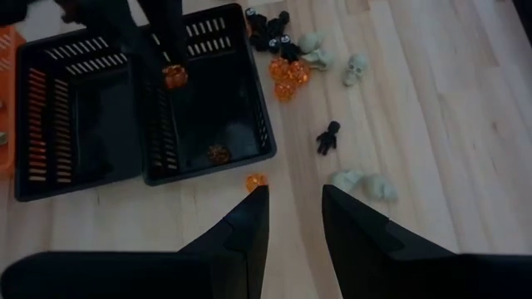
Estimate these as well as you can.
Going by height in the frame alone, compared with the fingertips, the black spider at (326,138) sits higher.
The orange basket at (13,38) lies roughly 0.318 meters from the fingertips.
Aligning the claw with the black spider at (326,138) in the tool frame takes 0.047 meters right and 0.027 meters down.
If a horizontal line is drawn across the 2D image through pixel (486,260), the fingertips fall above it.
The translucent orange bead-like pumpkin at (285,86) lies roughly 0.197 meters from the fingertips.
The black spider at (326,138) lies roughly 0.171 meters from the fingertips.
